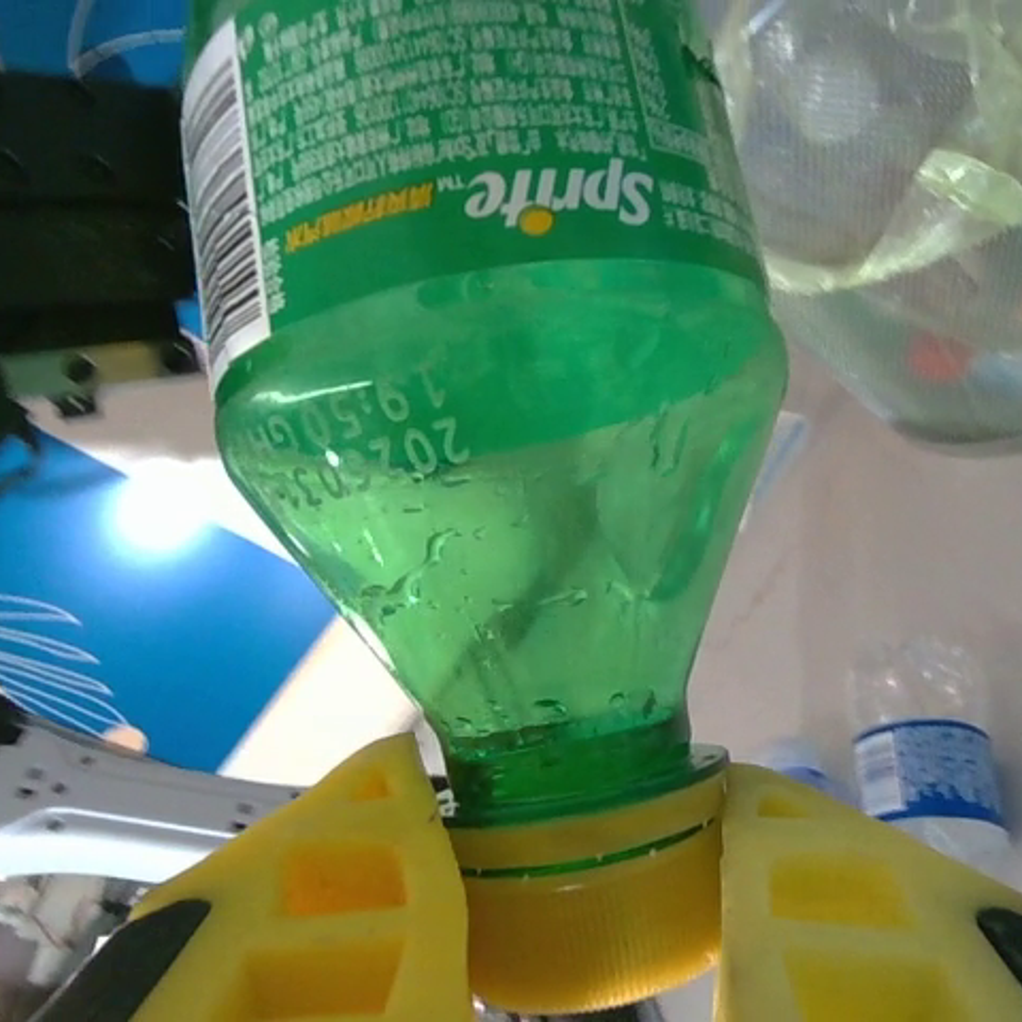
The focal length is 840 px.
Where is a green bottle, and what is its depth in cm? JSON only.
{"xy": [501, 384], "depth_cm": 7.2}
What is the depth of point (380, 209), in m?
0.071
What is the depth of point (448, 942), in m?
0.064
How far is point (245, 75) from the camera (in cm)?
7.8
